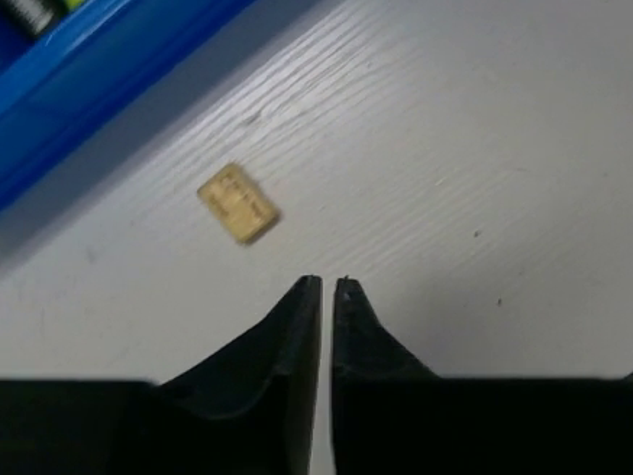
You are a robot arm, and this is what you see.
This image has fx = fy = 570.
Question: Report the depth value at the point at column 29, row 354. Tell me briefly.
Answer: Approximately 291 mm.

Question: Give me the depth of the point at column 13, row 187. Tell me briefly.
Answer: 270 mm or so.

Question: Estimate the camera's range to the tiny tan block at column 239, row 203. Tell me briefly.
Answer: It's roughly 265 mm from the lens.

Question: In this picture, how far from the camera is the white table at column 475, row 162? Tell me briefly.
Answer: Maybe 268 mm.

